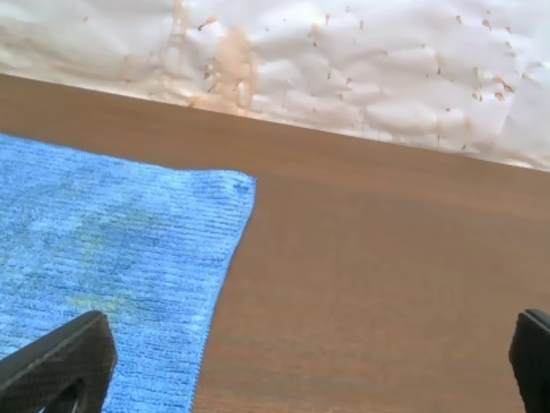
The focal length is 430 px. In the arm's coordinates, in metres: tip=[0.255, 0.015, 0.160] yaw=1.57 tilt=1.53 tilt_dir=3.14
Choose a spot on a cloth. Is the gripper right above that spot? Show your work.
Cloth: at (34, 257)
Spot straight below the gripper: below the picture
Gap right in the picture ~ -0.187 m
Gap up in the picture ~ 0.173 m
Picture right, in the arm's axes = (cos(yaw), sin(yaw)) = (cos(1.57), sin(1.57)) = (0.001, 1.000)
Picture up, in the arm's axes = (-sin(yaw), cos(yaw)) = (-1.000, 0.001)
Move = gap right * picture right + gap up * picture up = -0.187 * (0.001, 1.000) + 0.173 * (-1.000, 0.001) = (-0.173, -0.187) m
Target = tip + move = (0.255, 0.015) + (-0.173, -0.187) = (0.082, -0.172) m
Length of the move = sqrt((-0.173)**2 + (-0.187)**2) = 0.255 m
Lined up (within 0.02 m)? 0.255 >= 0.02, so no
